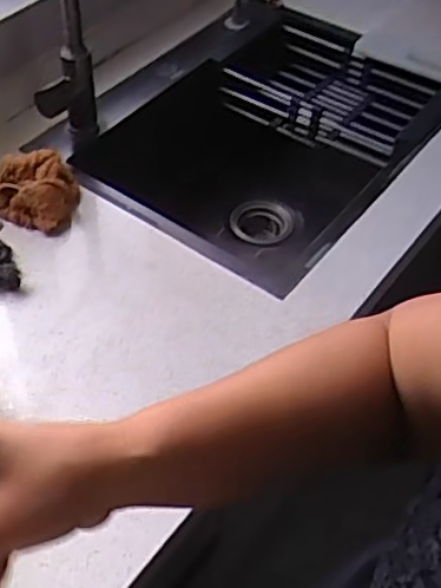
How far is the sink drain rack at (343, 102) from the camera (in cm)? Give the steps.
Edge pixels: (227, 59), (399, 137)
True size ≈ 30.8 cm
Size in pixels = sqrt((399 - 227)^2 + (137 - 59)^2) = 189 px
Focal length ≈ 720 px
Depth = focal length * true size / size in pixels = 720 * 30.8 / 189 = 117.3 cm
